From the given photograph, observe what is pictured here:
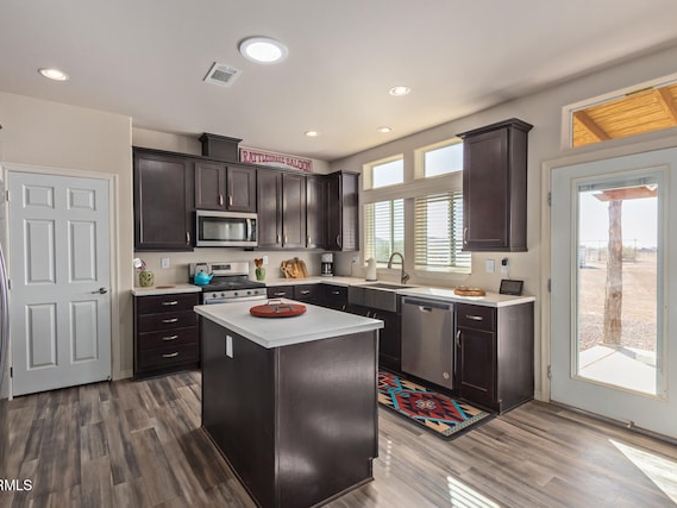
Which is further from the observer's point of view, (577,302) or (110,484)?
(577,302)

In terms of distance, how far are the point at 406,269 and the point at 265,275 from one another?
79.9 inches

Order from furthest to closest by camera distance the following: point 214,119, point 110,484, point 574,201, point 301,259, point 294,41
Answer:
1. point 301,259
2. point 214,119
3. point 574,201
4. point 294,41
5. point 110,484

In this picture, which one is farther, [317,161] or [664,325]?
[317,161]

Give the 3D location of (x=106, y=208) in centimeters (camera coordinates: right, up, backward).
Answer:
(-240, 47, -356)

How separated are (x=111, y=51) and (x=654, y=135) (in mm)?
3928

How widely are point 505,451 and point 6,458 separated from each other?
3229 millimetres

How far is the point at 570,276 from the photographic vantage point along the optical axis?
120 inches

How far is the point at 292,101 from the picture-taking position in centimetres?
335

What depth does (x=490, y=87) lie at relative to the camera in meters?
3.07

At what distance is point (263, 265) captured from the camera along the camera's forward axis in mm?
5070

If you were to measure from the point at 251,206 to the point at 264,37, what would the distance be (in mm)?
2539

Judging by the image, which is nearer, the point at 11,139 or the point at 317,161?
the point at 11,139

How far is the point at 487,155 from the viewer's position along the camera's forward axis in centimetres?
330

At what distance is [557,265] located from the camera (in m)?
3.12

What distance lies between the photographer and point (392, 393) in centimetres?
334

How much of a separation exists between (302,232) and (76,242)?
106 inches

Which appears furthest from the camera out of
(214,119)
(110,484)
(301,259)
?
(301,259)

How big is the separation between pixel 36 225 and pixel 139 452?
238cm

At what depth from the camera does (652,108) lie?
8.80ft

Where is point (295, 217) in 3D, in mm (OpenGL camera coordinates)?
(-627, 533, -5053)

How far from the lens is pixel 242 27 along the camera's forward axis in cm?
220

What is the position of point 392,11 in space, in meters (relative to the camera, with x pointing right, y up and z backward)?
(0.31, 1.42, -2.06)
